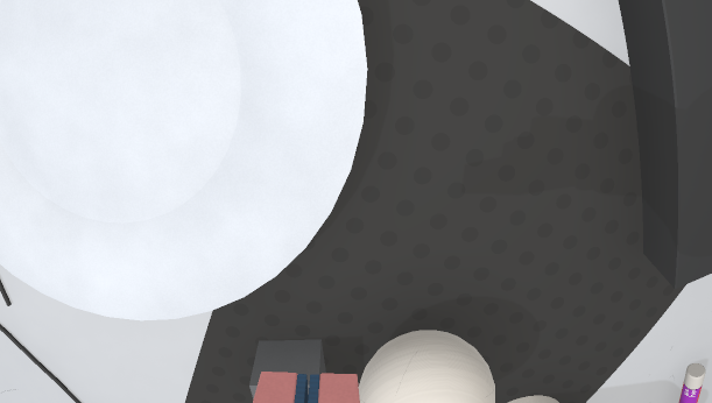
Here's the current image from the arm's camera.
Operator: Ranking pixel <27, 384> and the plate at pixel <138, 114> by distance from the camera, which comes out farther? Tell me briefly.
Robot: Pixel <27, 384> is farther.
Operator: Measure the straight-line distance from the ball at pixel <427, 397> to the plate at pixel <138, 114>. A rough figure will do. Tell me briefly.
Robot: It's about 17 cm.
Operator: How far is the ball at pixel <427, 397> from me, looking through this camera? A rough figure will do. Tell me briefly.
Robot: Around 18 cm.
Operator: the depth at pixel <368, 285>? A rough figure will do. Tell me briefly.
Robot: 22 cm.
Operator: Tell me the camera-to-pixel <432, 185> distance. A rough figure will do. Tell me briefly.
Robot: The depth is 20 cm.
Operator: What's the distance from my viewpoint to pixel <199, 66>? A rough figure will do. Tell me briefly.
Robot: About 18 cm from the camera.
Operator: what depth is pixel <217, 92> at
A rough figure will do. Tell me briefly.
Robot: 18 cm from the camera.
